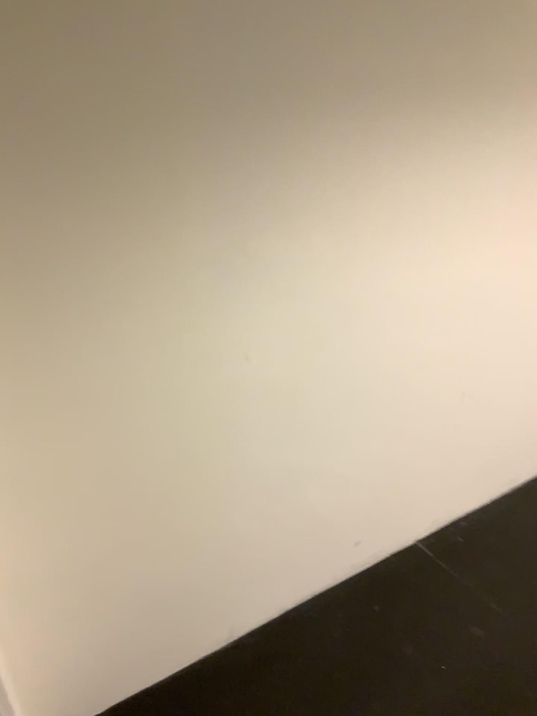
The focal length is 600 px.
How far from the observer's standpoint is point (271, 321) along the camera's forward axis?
151 cm

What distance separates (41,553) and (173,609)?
48 centimetres

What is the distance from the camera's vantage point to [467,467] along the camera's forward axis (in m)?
2.27

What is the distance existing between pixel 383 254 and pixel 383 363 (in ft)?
1.14

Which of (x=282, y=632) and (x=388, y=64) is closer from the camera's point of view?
(x=388, y=64)

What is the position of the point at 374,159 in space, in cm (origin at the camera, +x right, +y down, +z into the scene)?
(27, -48, 151)

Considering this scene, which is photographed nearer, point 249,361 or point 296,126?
point 296,126

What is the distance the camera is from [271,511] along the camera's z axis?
1767 millimetres

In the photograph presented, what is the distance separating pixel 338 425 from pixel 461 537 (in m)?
0.80

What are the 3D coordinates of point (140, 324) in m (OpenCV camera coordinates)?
(-0.28, -0.06, 1.31)

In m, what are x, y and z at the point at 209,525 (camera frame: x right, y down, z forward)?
(-0.16, 0.49, 1.64)

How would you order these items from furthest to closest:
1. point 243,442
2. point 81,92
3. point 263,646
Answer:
point 263,646 → point 243,442 → point 81,92

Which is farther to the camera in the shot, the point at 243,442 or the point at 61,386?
the point at 243,442

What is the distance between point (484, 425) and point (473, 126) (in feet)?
3.62

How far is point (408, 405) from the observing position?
1944 millimetres

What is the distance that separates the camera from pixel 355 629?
1.85 metres

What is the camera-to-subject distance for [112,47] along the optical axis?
1073 millimetres

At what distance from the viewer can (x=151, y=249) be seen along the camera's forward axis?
49.4 inches

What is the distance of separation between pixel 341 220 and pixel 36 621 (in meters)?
1.24

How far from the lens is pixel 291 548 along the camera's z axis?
6.16 feet

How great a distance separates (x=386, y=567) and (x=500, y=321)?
946 millimetres

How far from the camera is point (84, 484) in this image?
1366mm

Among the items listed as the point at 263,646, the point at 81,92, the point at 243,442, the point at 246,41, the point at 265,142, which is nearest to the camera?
the point at 81,92
